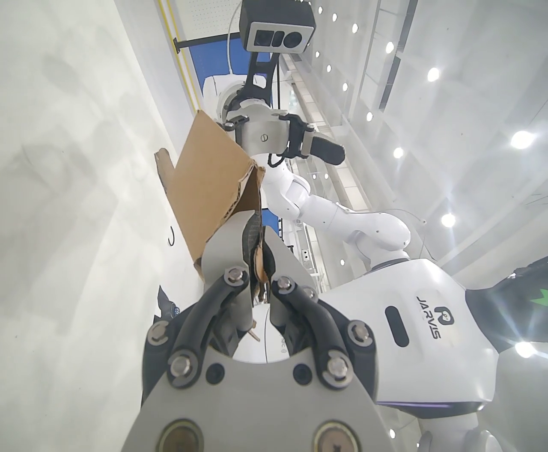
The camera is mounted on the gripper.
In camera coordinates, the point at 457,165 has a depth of 3.38 metres.
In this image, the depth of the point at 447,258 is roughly 3.80 metres.
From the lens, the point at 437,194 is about 3.84 metres away.
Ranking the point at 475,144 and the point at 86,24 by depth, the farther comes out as the point at 475,144.
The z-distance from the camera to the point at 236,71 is 2.38 metres.
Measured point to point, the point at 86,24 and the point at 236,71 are 2.67 metres apart.
